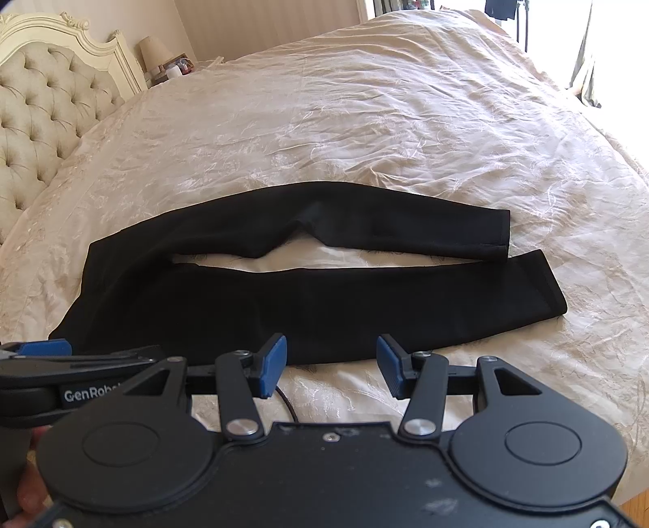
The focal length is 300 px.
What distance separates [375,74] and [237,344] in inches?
33.62

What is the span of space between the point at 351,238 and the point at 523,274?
0.241 metres

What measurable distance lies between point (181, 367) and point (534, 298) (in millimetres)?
364

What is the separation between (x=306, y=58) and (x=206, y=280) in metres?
1.073

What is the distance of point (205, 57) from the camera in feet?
6.872

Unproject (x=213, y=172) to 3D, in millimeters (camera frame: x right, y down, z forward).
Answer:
(-265, -211, 609)

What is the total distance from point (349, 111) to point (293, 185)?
284 millimetres

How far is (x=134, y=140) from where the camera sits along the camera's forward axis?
0.857 m

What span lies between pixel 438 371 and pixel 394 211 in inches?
15.11

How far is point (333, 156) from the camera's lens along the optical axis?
548 mm

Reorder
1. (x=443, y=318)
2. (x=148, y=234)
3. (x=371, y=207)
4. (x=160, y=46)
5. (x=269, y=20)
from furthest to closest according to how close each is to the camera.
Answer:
(x=269, y=20) → (x=160, y=46) → (x=148, y=234) → (x=371, y=207) → (x=443, y=318)

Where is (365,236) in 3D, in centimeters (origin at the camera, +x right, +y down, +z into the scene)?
(4.5, -4.4, 42.5)

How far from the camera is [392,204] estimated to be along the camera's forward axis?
17.67 inches

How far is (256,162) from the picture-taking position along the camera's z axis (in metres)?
0.588

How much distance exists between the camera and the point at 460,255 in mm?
368

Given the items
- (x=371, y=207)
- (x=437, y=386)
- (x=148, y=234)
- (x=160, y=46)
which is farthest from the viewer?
(x=160, y=46)

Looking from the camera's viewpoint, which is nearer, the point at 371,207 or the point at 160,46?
the point at 371,207

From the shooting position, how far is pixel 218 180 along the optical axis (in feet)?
1.905

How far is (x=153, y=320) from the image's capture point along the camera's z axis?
40.2 cm

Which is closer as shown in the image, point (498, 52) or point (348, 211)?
point (348, 211)

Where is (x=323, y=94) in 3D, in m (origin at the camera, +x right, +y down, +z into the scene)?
(-0.026, -0.489, 0.756)

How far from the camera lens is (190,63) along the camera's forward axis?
173.8 cm

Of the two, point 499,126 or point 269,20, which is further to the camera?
point 269,20
